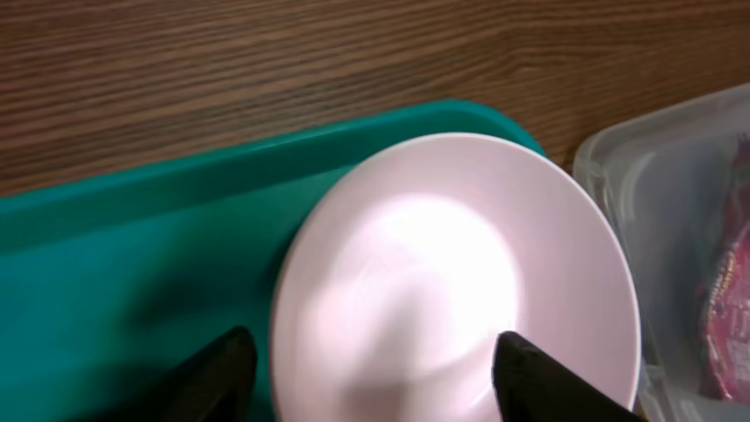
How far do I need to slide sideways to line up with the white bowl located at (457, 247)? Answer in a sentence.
For the fingers to line up with the white bowl located at (457, 247), the hand should shift 3.2cm right.
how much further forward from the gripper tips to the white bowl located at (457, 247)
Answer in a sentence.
Measured along the approach axis, the fingertips are short of the white bowl located at (457, 247) by 5.6cm.
